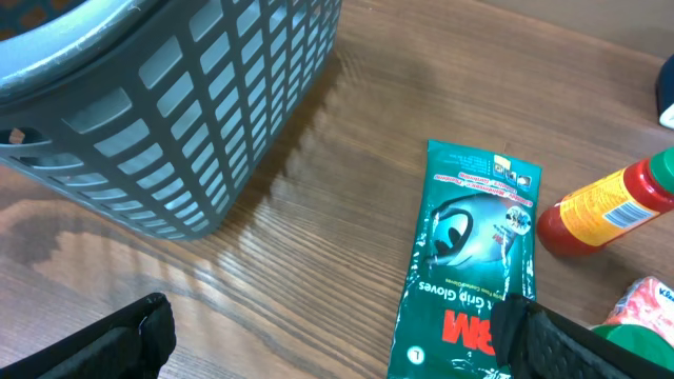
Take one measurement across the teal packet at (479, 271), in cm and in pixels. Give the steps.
True size ~ 12.9 cm
Edges: (410, 259), (533, 281)
Apparent size = sqrt((533 - 410)**2 + (281 - 259)**2) = 125 px
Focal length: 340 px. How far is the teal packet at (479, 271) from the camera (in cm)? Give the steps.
Distance from the camera = focal length * true size / apparent size = 340 * 12.9 / 125 = 35.1 cm
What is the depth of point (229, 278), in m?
0.35
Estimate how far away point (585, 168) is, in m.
0.44
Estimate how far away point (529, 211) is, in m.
0.39
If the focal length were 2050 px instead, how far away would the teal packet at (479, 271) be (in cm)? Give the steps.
Distance from the camera = focal length * true size / apparent size = 2050 * 12.9 / 125 = 211.6 cm
